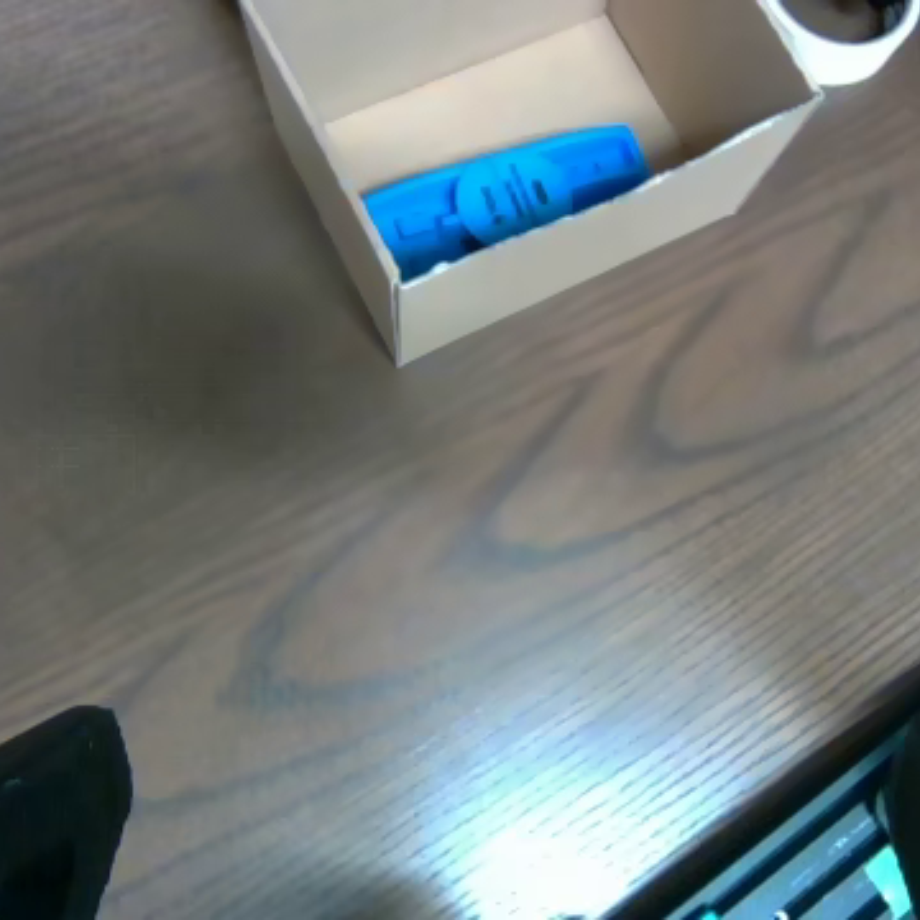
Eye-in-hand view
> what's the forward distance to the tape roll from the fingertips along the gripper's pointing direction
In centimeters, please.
Roughly 40.7 centimeters.
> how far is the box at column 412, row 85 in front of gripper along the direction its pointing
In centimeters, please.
Roughly 38.7 centimeters.
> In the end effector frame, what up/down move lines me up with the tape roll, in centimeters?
7.0 centimeters up.
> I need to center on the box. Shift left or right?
Left.
